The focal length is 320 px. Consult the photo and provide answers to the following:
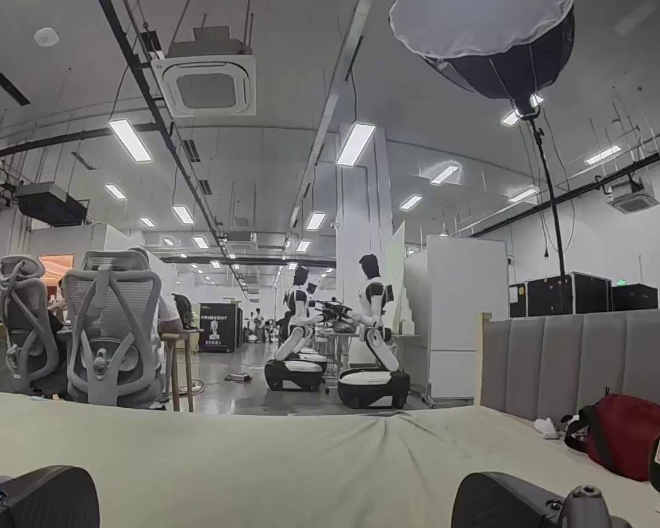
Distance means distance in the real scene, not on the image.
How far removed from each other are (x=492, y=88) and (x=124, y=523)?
1.699 meters

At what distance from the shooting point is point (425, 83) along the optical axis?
5129 millimetres

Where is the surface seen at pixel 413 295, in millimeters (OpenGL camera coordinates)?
(1011, -351, -3830)

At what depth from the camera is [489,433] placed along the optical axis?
0.805 metres

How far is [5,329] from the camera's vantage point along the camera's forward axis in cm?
117.7

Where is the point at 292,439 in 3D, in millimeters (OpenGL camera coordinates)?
(-88, -454, -750)

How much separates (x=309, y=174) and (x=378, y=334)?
4.597 metres

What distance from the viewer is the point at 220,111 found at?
3.389m

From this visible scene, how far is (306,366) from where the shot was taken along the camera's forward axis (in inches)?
146.44

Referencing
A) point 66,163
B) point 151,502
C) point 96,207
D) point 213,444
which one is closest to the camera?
point 151,502

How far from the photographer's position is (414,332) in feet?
11.994

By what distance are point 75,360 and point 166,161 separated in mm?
5938

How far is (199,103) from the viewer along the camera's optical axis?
3.190 metres

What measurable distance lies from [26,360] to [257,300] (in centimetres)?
637.5

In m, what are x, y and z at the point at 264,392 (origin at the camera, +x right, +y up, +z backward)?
(-0.744, -1.486, -3.494)

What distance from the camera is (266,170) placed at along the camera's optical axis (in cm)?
719.8

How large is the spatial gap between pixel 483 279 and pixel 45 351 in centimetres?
385.6

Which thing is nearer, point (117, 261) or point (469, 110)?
point (117, 261)

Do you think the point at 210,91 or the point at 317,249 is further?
the point at 317,249

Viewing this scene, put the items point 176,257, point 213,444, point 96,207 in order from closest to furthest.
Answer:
1. point 213,444
2. point 96,207
3. point 176,257

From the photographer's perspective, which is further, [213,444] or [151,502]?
[213,444]

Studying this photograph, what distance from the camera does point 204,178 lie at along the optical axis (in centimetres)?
721.2

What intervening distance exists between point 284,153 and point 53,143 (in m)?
4.614
